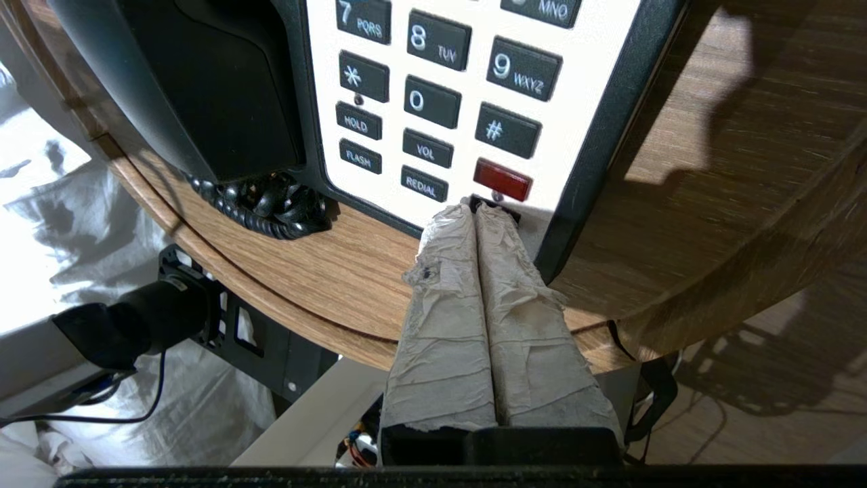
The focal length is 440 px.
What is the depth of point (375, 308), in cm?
22.2
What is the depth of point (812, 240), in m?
0.112
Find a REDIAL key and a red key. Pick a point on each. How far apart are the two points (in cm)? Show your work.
REDIAL key: at (425, 183), depth ≈ 12.2 cm
Red key: at (501, 179), depth ≈ 11.1 cm
Difference across the image ≈ 2.0 cm
Depth difference = 12.2 - 11.1 = 1.1 cm
Straight-line distance = √(difference across the image² + depth difference²) = √(2.0² + 1.1²) = 2.3 cm
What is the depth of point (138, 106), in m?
0.109
